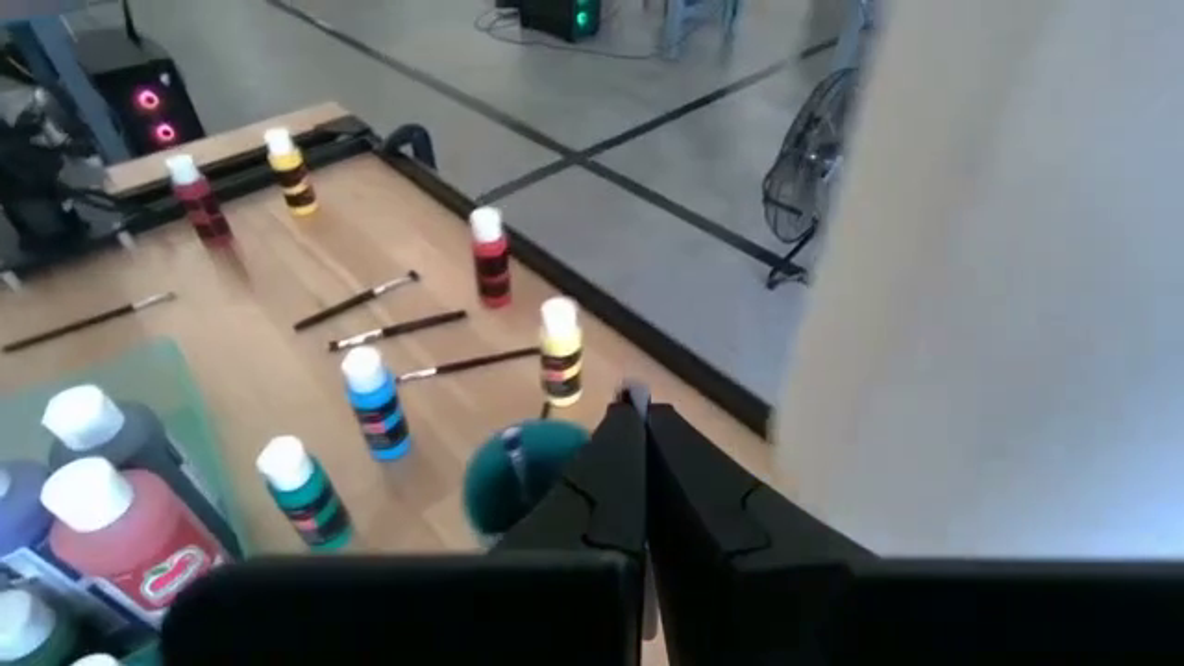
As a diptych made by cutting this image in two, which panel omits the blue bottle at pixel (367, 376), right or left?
right
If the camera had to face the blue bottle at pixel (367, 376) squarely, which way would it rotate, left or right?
left
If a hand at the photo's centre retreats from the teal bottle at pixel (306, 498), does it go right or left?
right
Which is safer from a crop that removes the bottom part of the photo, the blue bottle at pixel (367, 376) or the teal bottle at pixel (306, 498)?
the blue bottle
